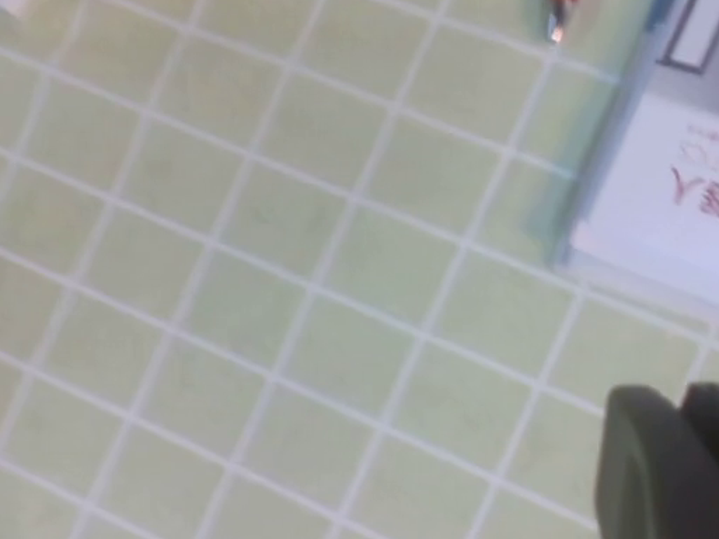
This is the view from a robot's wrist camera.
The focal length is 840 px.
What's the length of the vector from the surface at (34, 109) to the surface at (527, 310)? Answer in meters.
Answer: 0.223m
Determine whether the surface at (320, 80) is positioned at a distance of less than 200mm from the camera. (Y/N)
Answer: N
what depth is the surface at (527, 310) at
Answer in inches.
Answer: 12.8in
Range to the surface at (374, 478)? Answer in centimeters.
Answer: 32.8cm
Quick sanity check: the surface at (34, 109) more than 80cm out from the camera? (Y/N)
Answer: N
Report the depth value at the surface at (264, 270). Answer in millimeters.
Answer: 341mm
